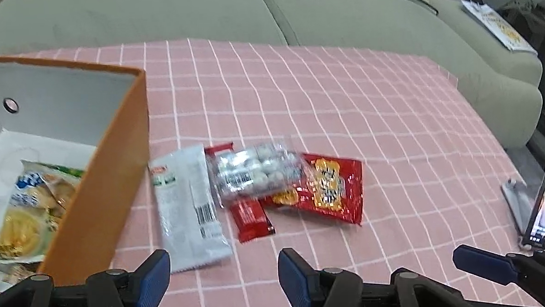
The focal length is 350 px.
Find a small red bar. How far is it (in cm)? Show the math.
Location: (251, 221)
Endpoints: (246, 199), (257, 238)
Size in the image = √((257 − 246)² + (238 − 199)²) = 41 px
Physical size ≈ 3.9 cm
Depth = focal length × physical size ÷ size in the image = 350 × 3.9 ÷ 41 = 33.3 cm
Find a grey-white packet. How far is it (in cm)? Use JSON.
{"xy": [189, 212], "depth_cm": 31.7}
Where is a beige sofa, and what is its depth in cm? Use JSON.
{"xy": [175, 3], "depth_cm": 67.2}
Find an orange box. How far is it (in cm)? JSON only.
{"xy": [111, 189], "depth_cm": 26.4}
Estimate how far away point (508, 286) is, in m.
0.307
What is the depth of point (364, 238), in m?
0.339
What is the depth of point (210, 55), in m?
0.547
